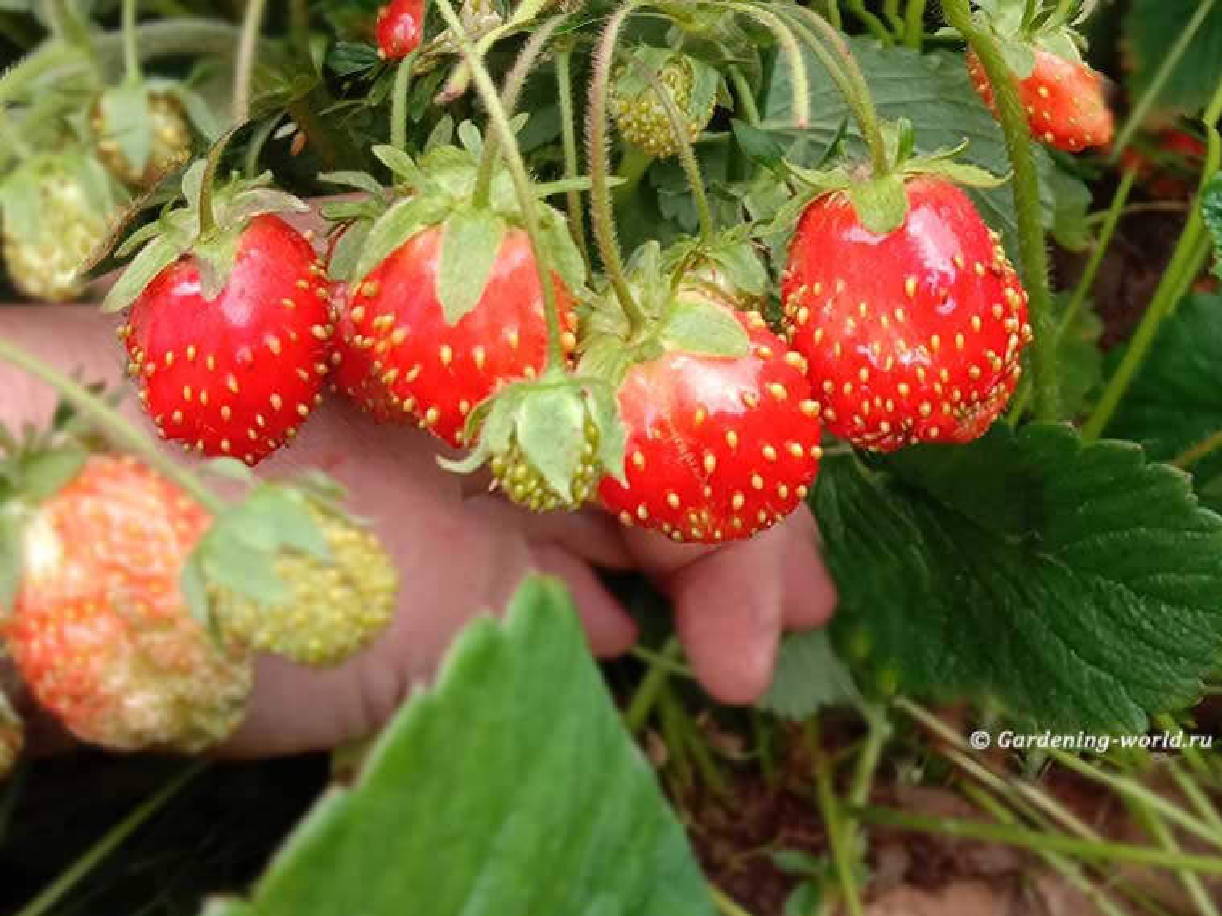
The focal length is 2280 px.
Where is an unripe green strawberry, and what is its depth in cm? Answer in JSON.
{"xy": [317, 598], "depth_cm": 21.9}
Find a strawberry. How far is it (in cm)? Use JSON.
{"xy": [227, 327], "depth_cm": 27.0}
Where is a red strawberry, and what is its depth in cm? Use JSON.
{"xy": [905, 319], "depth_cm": 28.5}
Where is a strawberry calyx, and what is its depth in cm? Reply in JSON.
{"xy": [198, 234], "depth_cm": 26.8}
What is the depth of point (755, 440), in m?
0.28
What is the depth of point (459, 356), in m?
0.27
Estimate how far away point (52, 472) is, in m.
0.22
